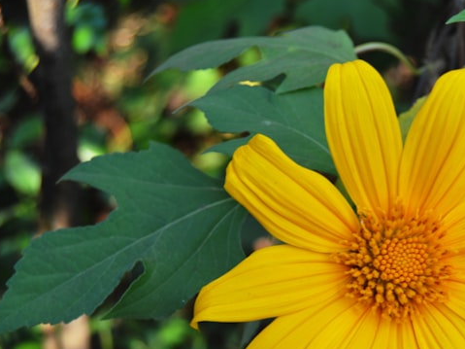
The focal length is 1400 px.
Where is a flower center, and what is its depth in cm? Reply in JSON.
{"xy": [395, 263], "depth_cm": 43.0}
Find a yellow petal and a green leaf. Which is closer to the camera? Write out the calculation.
Yellow petal: at (362, 134), depth ≈ 42.8 cm
Green leaf: at (127, 239), depth ≈ 48.2 cm
Depths: 42.8 < 48.2
Closer: yellow petal
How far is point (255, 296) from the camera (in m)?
0.417
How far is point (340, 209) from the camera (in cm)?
43.4
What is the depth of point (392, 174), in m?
0.436
